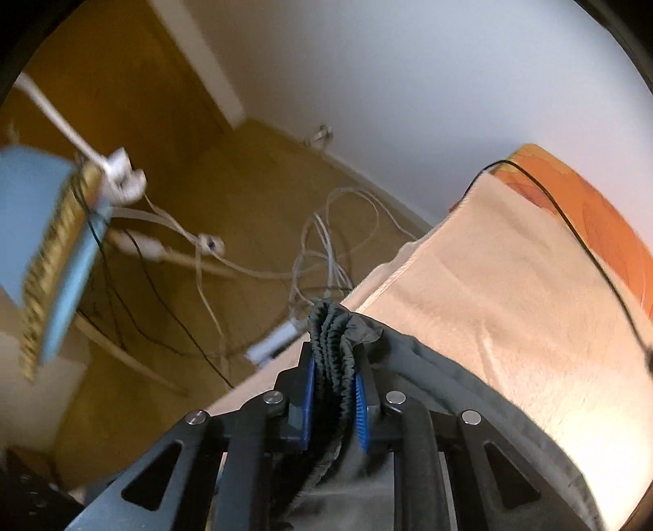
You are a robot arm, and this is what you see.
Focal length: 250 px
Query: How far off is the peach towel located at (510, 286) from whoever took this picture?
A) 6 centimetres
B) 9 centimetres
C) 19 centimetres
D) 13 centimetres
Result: D
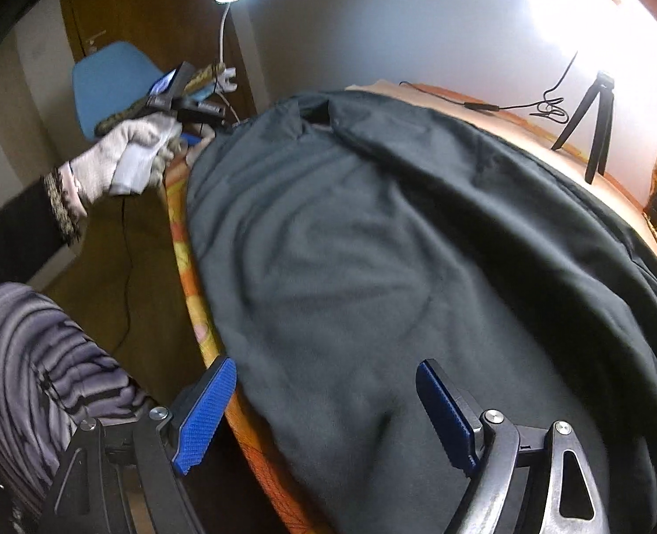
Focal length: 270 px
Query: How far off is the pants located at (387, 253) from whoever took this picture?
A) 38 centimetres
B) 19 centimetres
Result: B
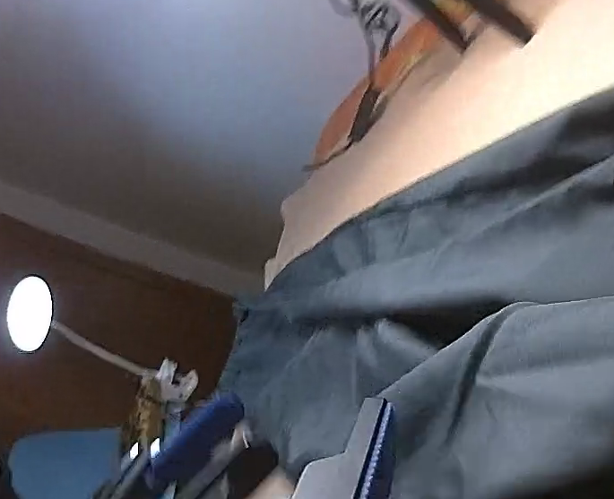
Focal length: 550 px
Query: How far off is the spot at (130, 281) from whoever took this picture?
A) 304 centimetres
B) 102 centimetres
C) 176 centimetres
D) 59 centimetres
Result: C
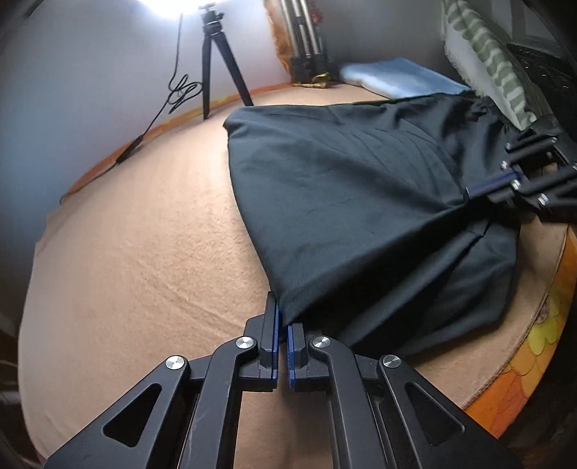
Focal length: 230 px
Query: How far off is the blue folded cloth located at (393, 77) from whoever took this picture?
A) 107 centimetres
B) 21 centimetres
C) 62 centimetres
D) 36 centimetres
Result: D
